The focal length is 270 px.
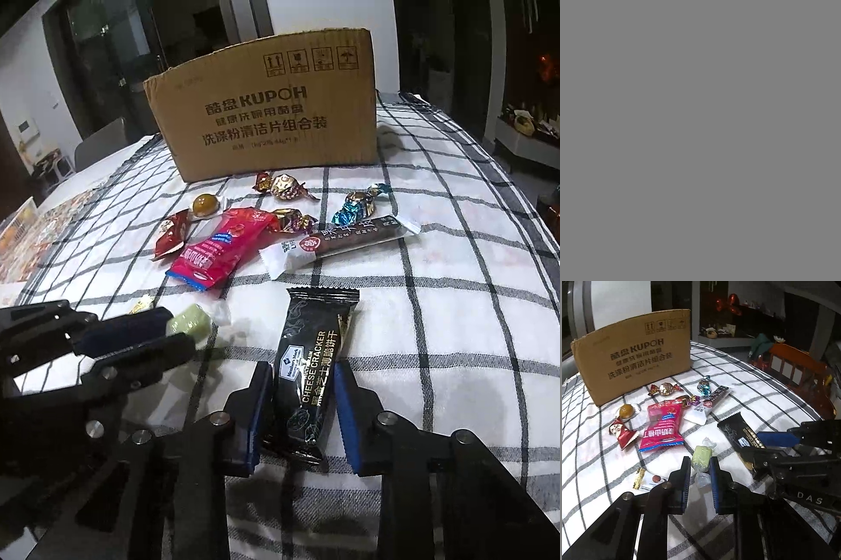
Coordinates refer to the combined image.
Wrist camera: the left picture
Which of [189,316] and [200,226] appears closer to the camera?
[189,316]

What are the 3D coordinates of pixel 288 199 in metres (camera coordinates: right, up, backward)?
(0.006, 0.073, -0.234)

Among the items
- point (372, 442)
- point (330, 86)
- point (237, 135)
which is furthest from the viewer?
point (237, 135)

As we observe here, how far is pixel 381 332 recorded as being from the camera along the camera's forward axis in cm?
13.7

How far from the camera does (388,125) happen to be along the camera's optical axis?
1.104 ft

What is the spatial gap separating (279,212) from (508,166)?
2409 millimetres

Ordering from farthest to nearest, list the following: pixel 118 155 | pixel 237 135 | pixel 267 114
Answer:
pixel 118 155, pixel 237 135, pixel 267 114

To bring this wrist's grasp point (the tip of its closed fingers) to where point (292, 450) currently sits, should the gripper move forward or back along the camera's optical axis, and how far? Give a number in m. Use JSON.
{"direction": "back", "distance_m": 0.026}

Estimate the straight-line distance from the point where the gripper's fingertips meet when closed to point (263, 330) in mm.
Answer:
39

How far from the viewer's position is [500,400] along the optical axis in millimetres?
92

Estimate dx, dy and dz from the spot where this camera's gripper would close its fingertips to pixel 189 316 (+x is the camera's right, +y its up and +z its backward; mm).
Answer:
(-60, 26, -9)

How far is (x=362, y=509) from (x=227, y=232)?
186 mm

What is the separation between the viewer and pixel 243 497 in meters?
0.094

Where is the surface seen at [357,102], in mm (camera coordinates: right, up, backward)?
(67, 166, -200)

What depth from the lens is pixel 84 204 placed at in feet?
1.420

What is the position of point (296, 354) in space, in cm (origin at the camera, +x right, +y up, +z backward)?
(0.8, -3.7, -12.7)

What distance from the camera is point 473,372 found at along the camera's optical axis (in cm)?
10.7

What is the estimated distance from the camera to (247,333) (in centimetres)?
15.5

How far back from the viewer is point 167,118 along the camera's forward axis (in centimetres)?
23.6

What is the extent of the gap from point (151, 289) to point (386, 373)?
0.184 metres

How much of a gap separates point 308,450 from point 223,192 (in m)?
0.255

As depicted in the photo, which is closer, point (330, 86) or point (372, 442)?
point (372, 442)

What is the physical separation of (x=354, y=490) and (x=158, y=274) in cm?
21.0

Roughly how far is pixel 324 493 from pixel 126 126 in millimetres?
1072

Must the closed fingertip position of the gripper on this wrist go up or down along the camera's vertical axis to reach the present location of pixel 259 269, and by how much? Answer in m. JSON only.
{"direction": "up", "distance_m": 0.052}

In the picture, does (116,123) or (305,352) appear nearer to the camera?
(305,352)

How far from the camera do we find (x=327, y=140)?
0.789 ft
